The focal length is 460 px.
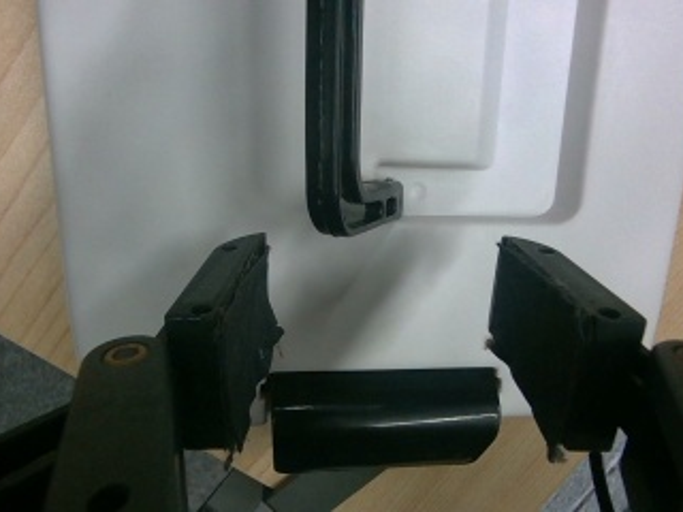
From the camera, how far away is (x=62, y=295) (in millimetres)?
153

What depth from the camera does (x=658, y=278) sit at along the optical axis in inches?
5.69

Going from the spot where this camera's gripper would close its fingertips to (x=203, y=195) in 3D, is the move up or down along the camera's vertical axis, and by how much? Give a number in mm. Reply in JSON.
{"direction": "up", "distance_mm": 24}

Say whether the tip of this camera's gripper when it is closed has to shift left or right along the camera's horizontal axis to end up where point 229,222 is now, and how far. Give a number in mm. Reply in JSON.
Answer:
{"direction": "left", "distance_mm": 40}

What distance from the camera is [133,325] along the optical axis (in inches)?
5.20

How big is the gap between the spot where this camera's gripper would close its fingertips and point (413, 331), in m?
0.035

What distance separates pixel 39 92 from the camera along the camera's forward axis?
138mm

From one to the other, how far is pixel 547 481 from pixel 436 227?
124mm

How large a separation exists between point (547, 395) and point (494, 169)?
0.074 metres

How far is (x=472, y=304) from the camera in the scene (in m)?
0.142

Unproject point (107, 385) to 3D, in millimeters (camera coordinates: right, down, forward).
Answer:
(-32, 18, 64)

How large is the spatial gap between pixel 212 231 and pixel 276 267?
2.0 centimetres

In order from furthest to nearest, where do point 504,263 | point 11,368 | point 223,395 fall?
point 11,368
point 504,263
point 223,395

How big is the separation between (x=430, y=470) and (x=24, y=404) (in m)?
0.888

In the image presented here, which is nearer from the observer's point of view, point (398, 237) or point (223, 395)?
point (223, 395)

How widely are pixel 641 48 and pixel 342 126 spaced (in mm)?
103

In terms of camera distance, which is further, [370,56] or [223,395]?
[370,56]

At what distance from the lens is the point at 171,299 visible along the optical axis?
0.432ft

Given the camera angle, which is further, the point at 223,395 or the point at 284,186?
the point at 284,186

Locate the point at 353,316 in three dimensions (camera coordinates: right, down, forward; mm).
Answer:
(3, 18, 139)

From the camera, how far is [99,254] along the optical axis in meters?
0.127

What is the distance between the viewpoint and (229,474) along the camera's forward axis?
17.1 cm

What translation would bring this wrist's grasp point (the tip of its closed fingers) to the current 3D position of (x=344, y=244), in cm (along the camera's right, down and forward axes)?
(-0.8, -1.1, 2.0)

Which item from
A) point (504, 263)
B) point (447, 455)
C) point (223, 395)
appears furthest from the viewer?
point (447, 455)

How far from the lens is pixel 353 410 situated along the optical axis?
0.137m

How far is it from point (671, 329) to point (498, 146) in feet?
0.358

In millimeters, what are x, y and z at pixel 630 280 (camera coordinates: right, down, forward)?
(90, 8, 144)
